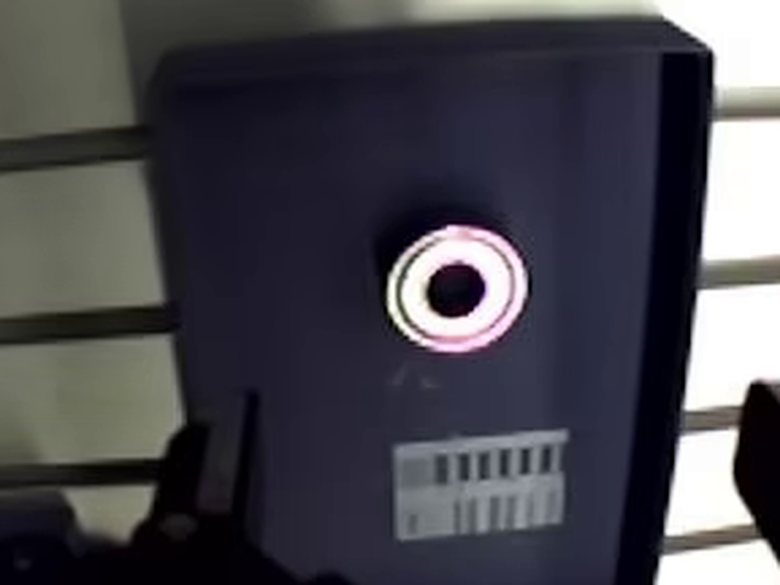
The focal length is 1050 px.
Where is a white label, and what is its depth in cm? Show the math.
Pixel: (478, 486)
Edge pixels: (395, 493), (565, 478)
Size in pixels = √((565 − 395)² + (493 − 478)²) = 171 px
Physical size ≈ 5.0 cm
Distance from the camera = focal length × physical size / size in pixels = 1050 × 5.0 / 171 = 30.7 cm
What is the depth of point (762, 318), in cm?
28.3
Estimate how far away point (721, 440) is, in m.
0.304
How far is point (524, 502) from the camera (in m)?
0.301
